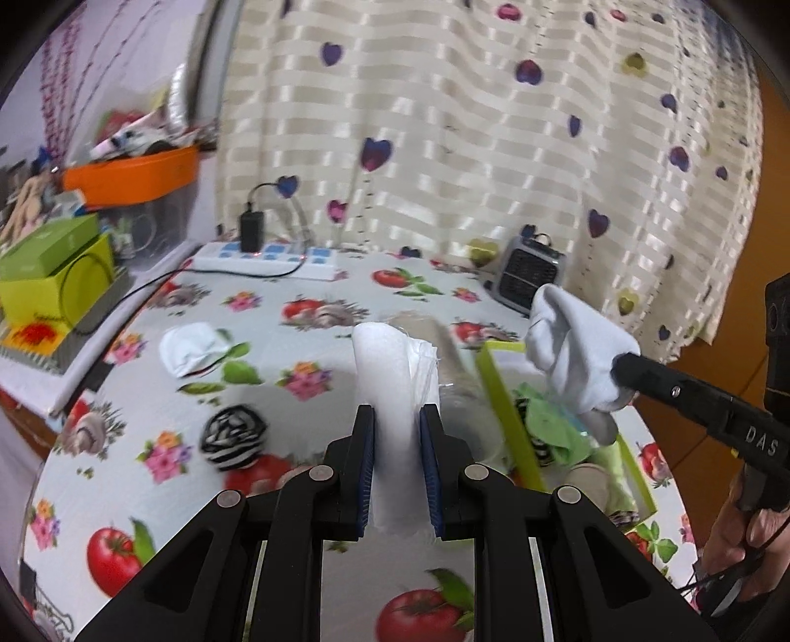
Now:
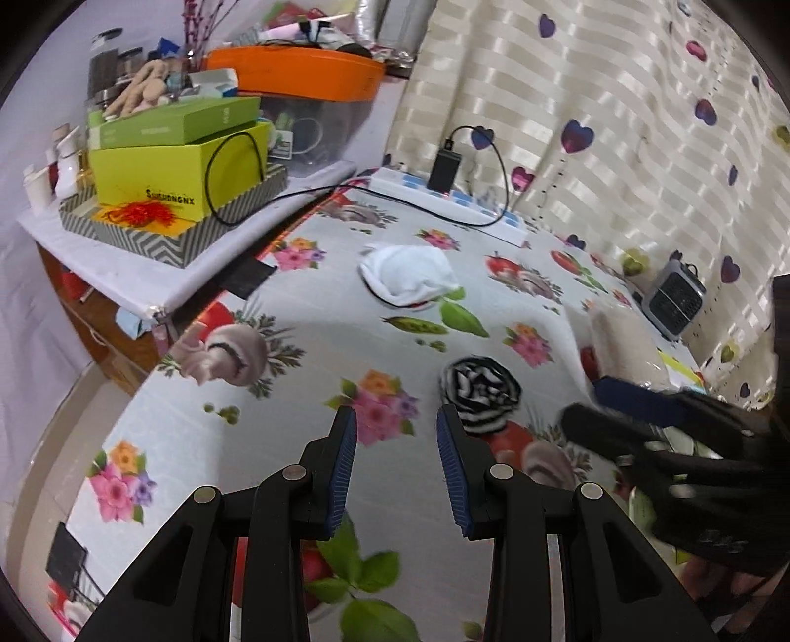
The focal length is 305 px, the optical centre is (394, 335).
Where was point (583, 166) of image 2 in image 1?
[390, 178]
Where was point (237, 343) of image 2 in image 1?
[91, 426]
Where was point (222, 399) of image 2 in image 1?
[85, 464]
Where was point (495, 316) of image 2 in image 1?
[277, 361]
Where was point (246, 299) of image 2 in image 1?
[96, 392]
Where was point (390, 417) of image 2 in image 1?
[173, 463]
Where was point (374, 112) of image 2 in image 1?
[201, 189]
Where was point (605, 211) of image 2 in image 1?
[428, 214]
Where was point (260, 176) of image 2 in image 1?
[110, 281]
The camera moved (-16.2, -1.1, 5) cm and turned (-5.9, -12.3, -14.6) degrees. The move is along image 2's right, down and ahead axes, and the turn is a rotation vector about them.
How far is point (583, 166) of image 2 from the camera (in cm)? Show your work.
Same point in image 1: (390, 178)
Lens distortion: too large to triangulate
Estimated depth ≈ 39.8 cm
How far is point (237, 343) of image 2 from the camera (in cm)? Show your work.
Same point in image 1: (91, 426)
Lens distortion: too large to triangulate
Estimated depth ≈ 19.8 cm
